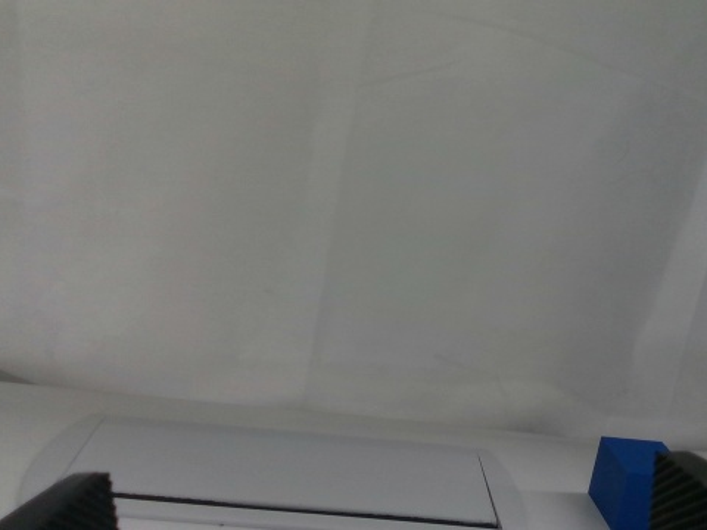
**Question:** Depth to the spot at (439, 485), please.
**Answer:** 46.7 centimeters.

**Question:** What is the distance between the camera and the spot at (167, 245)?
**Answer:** 53.6 centimeters.

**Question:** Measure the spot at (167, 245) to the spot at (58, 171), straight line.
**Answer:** 9.3 centimeters.

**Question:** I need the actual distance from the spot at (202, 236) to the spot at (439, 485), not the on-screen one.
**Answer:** 26.0 centimeters.

